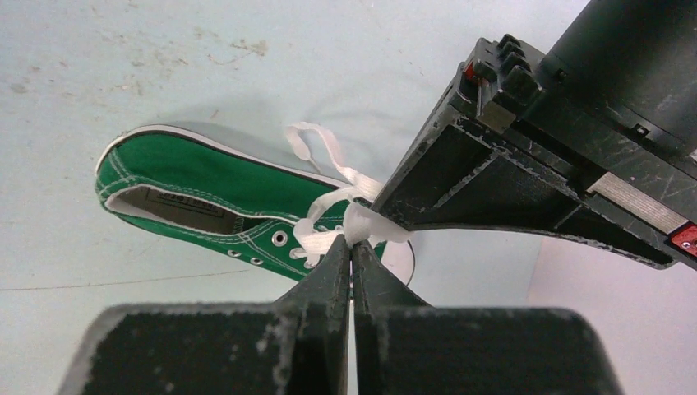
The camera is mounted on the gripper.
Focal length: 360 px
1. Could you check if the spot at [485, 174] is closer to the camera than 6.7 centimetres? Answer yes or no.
no
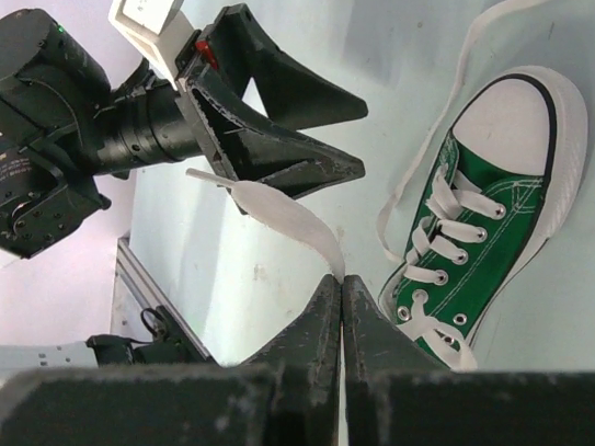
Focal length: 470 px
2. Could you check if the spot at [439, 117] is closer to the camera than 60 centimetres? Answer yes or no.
yes
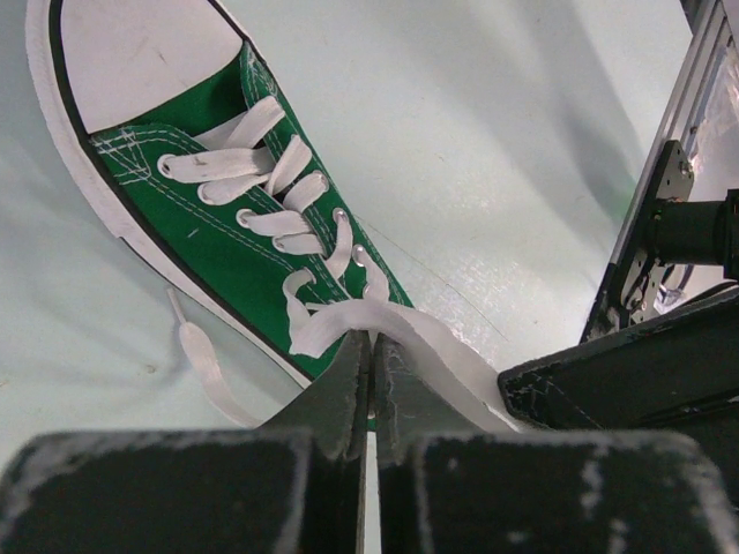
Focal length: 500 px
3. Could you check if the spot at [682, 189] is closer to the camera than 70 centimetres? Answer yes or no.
yes
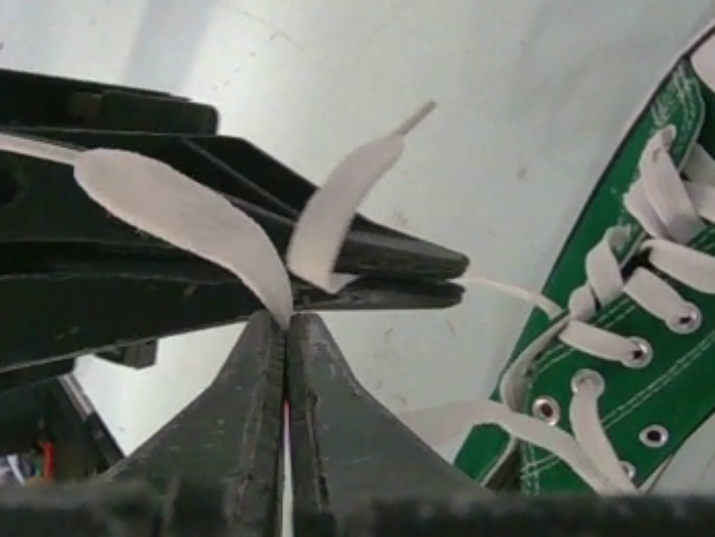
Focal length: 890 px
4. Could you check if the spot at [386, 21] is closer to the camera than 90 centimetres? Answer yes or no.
yes
